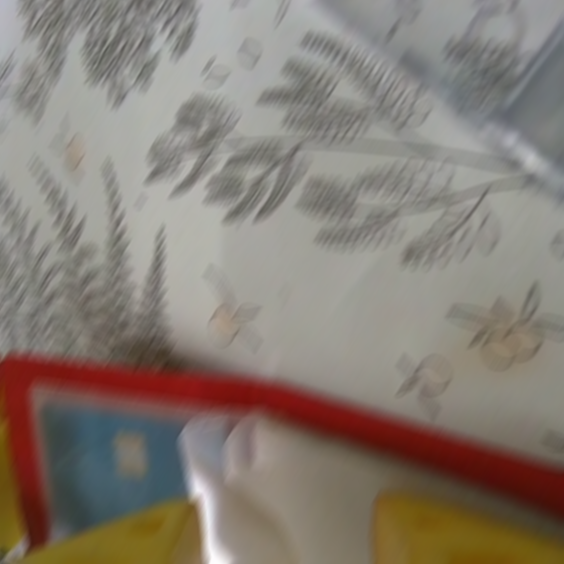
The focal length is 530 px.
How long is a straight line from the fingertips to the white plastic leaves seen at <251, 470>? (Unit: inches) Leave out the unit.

0.8

